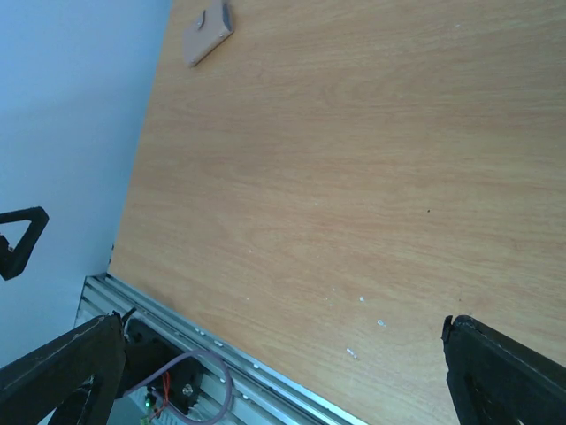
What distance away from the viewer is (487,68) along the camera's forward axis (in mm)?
314

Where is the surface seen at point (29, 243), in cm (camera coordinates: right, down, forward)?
(-23.4, 3.2, 32.1)

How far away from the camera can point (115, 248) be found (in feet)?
2.272

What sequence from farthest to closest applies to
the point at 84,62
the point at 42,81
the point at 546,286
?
the point at 84,62 > the point at 42,81 > the point at 546,286

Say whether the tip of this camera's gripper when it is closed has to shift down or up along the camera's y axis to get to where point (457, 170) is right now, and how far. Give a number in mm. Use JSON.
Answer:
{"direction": "up", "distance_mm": 70}

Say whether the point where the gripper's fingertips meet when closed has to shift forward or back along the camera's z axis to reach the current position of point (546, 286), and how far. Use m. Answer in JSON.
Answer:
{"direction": "forward", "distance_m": 0.168}

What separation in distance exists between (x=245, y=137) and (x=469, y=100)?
290 millimetres

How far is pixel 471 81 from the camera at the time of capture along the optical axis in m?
0.321

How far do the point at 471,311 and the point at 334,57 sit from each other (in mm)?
319

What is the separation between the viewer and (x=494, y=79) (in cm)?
30.9

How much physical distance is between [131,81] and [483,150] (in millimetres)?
693

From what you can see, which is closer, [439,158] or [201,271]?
[439,158]

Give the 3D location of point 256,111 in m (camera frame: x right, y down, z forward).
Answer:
(-0.035, -0.141, 0.498)

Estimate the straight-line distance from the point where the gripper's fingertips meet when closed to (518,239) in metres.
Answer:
0.267

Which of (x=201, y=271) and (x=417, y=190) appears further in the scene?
(x=201, y=271)

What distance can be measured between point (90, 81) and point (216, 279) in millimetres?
486

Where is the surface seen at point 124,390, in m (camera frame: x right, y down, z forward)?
(-0.209, 0.241, 0.461)

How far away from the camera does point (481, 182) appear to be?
0.303m

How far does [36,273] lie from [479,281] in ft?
2.448

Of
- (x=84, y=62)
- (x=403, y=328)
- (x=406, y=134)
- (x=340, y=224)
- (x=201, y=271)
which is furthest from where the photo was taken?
(x=84, y=62)

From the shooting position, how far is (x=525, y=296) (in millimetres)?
271

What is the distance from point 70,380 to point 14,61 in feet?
2.353

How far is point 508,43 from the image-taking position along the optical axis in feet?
1.006

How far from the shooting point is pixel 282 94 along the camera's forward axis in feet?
1.543

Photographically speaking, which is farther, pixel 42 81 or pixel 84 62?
pixel 84 62

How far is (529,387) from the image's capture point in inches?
2.43

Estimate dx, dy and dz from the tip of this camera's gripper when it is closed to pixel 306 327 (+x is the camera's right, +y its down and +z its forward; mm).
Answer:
(29, 97, 295)
